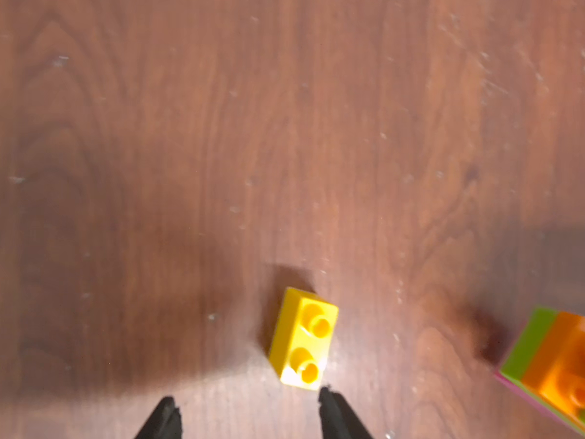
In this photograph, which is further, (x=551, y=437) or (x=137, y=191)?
(x=551, y=437)

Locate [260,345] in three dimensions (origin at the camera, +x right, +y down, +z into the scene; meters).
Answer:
(-0.015, 0.050, 0.138)

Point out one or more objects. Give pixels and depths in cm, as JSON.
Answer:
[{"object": "loose small yellow lego brick", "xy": [303, 339], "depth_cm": 12.5}]

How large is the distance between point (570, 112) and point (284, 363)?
19.2cm

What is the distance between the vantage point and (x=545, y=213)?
0.617ft

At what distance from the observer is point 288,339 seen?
12.6 centimetres

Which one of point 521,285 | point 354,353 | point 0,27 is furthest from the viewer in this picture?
point 521,285

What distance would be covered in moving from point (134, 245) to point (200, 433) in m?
0.08

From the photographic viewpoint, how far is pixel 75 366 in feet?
0.38

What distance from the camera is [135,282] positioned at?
0.12m

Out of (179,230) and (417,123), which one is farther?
(417,123)

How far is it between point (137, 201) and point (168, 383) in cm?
6.9

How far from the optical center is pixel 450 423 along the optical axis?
173 mm

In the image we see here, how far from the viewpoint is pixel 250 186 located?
0.14 m

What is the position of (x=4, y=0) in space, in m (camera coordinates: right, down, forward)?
(-0.102, -0.073, 0.104)

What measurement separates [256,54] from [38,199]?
99 millimetres

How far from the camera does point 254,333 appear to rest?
137 mm

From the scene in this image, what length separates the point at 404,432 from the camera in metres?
0.16
